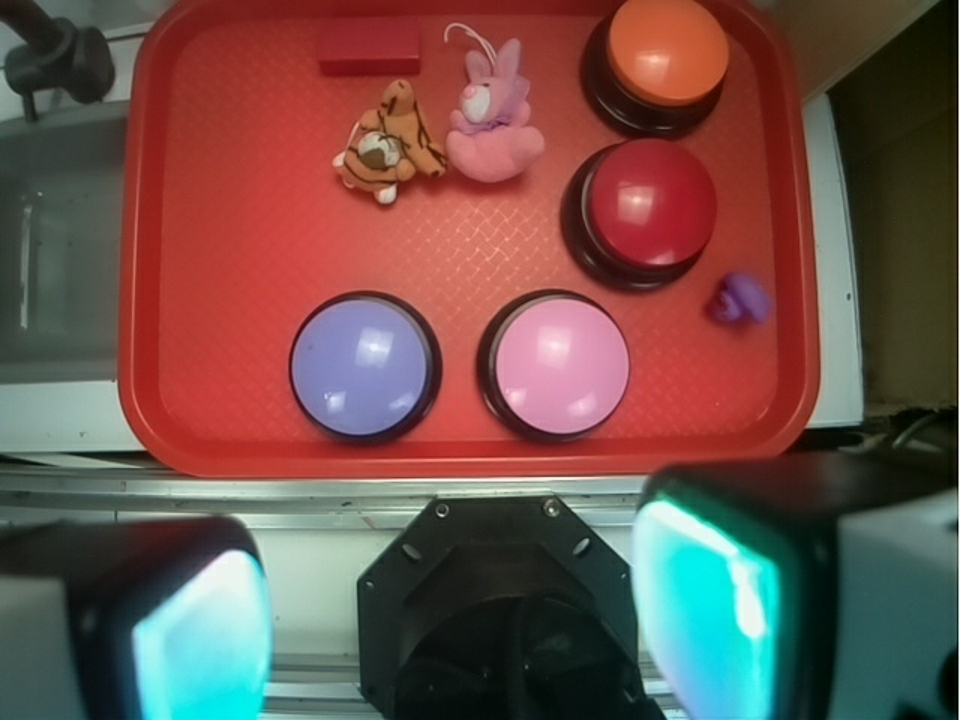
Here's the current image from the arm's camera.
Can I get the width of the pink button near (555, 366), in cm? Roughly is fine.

7 centimetres

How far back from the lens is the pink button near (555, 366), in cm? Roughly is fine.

26 centimetres

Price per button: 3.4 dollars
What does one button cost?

3.4 dollars

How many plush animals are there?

There are two plush animals.

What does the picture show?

It shows a red tray of colourful domed buttons and small toys, seen from above with gripper fingers at the lower edge.

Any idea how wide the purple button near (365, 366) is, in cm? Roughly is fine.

8 centimetres

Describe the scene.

A red tray holds several round, domed buttons with black bases, two small plush animals, a red block and a little purple object. Two gripper fingers with glowing teal surfaces reach in from the bottom corners. A dark mechanical part sits between them, below the tray.

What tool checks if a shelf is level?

A spirit level

